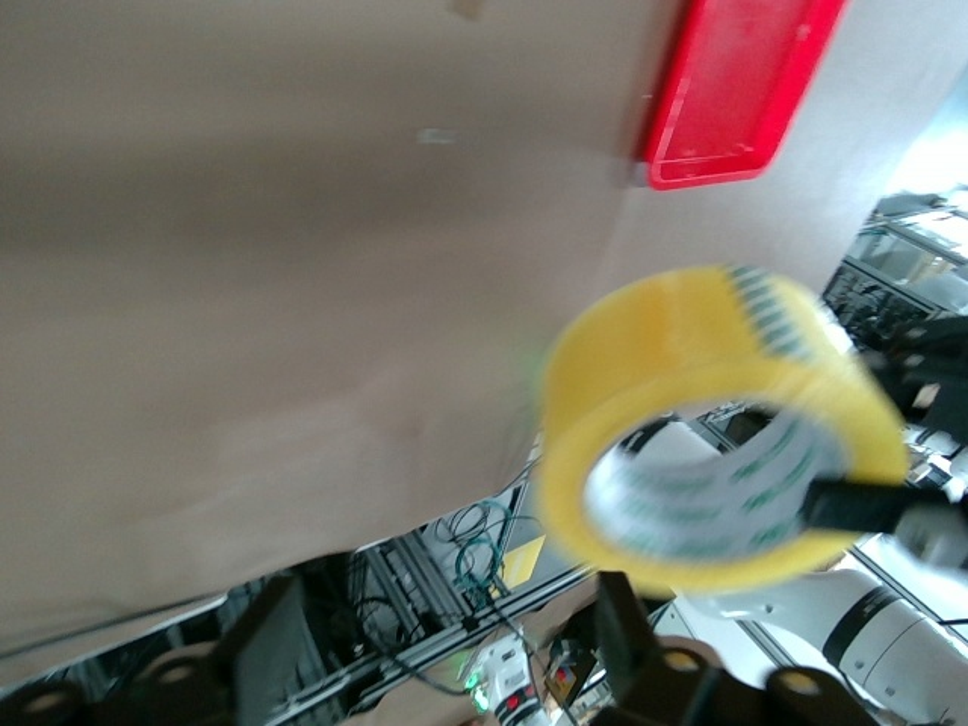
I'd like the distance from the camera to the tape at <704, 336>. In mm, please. The camera is 263mm from the tape at <704, 336>.
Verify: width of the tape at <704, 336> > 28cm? Nope
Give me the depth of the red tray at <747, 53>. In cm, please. 71.5cm or so.
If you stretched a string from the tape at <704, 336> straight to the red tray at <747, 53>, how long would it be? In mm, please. ~627mm
